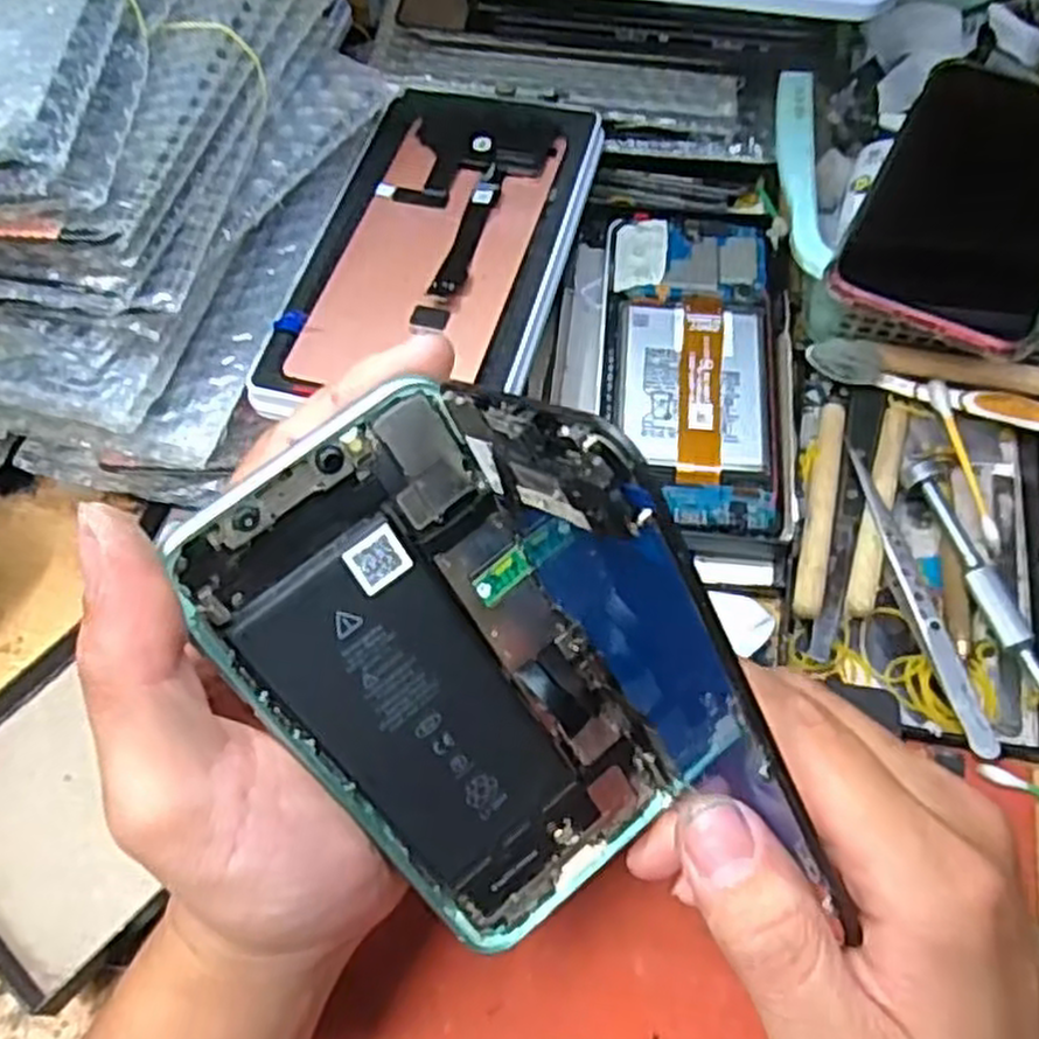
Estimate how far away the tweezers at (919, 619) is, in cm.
34.6
